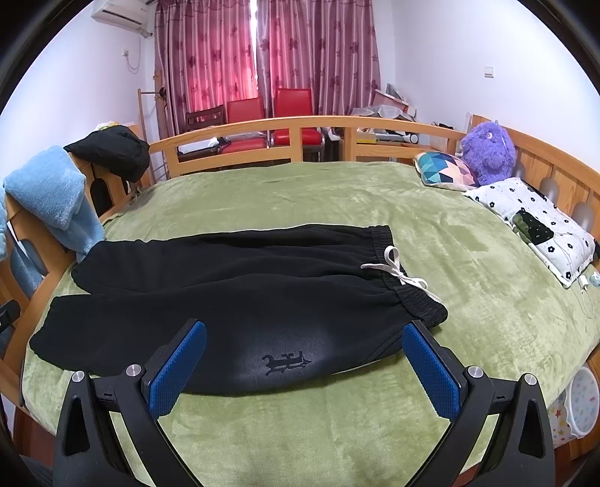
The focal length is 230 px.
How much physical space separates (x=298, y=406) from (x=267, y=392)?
0.047 meters

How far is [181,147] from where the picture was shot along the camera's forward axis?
1.643m

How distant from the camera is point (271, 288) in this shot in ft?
1.239

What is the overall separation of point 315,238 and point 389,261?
17.4 cm

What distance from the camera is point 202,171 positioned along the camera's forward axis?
1063 millimetres

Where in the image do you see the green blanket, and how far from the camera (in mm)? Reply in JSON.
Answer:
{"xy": [338, 423], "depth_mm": 239}

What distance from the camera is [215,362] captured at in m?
0.302

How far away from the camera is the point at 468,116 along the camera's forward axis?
1048 mm

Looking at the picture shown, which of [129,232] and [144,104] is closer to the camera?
[129,232]

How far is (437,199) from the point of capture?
792mm

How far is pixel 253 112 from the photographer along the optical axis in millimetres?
1870

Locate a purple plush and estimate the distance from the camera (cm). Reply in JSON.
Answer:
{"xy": [488, 152], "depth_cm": 81.7}

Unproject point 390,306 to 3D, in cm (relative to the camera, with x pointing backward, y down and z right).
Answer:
(-37.7, 8.9, 14.7)

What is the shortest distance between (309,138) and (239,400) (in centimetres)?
187.1

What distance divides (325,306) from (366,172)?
79.5 cm

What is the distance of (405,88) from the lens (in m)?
1.753

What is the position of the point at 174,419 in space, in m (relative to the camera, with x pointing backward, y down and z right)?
(-0.225, 0.231, -0.184)

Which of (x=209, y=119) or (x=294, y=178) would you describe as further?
(x=209, y=119)

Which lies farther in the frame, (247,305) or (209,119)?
(209,119)
